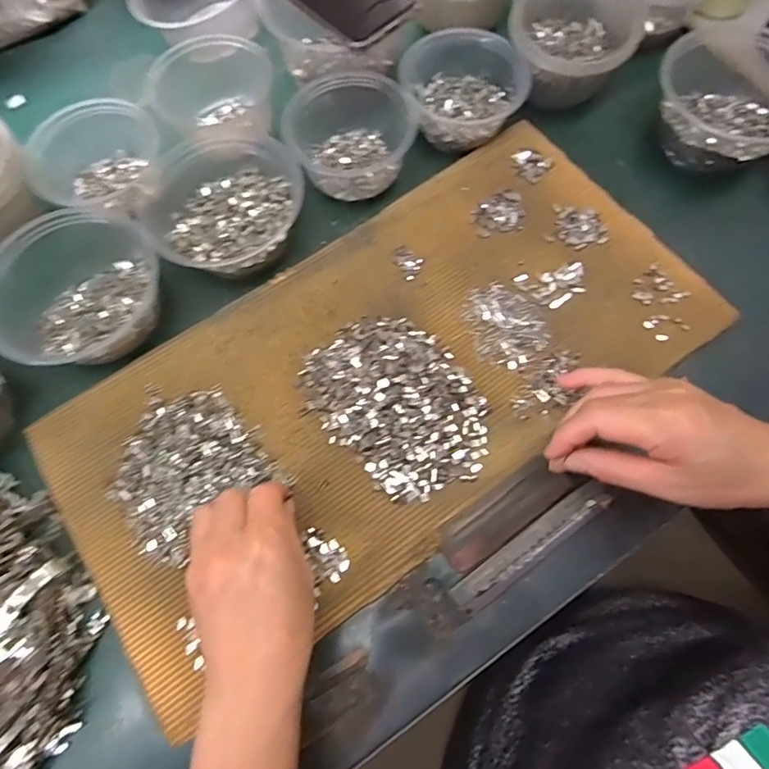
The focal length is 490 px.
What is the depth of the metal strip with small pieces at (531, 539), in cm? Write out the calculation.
Endpoints: (457, 606), (604, 489)
True size ≈ 12.6 cm
Size in the image = √((604 - 457)² + (606 - 489)²) = 188 px
Distance from the camera = focal length · true size / size in the image = 490 · 12.6 / 188 = 32.8 cm
